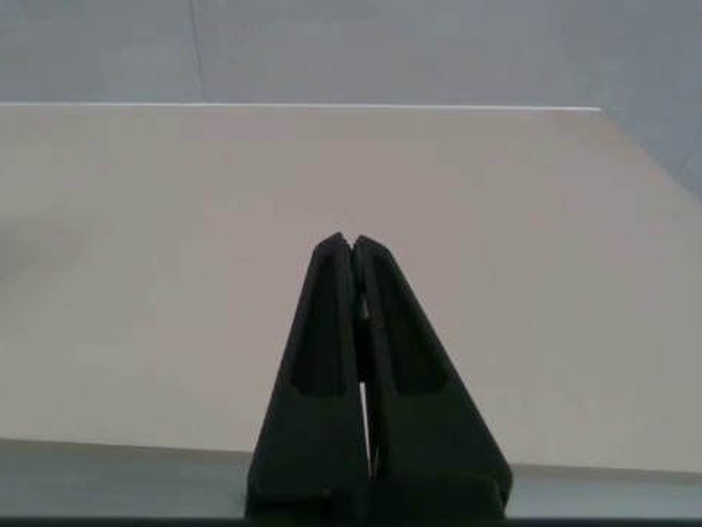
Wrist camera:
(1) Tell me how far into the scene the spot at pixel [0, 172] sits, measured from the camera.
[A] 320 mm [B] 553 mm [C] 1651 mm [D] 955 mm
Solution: [B]
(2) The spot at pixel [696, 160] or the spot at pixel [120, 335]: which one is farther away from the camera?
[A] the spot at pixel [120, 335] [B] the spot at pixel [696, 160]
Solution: [B]
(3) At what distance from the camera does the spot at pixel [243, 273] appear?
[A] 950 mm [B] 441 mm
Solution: [B]
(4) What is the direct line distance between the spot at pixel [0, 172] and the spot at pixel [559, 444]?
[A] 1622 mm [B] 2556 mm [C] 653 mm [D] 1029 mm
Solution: [C]
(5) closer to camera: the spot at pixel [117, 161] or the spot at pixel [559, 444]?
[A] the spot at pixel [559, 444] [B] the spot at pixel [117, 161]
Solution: [A]
